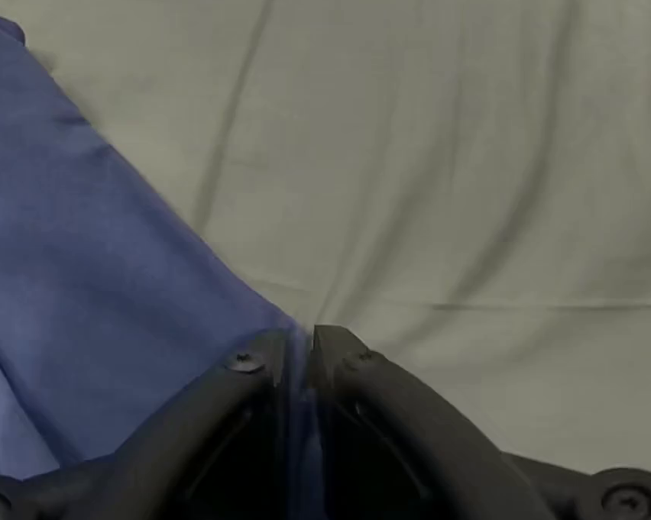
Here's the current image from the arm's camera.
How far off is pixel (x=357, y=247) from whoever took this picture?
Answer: Estimated at 12 centimeters.
